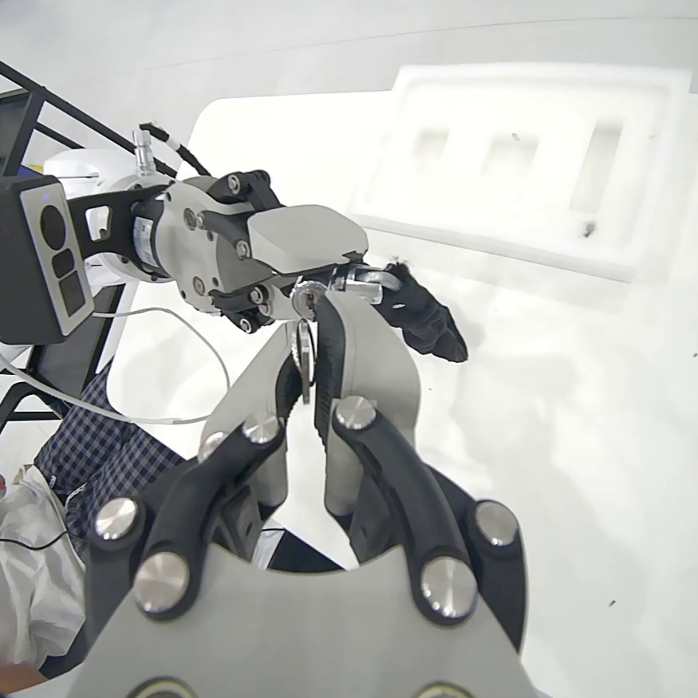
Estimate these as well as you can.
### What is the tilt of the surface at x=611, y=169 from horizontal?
5 degrees

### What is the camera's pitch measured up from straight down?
24 degrees

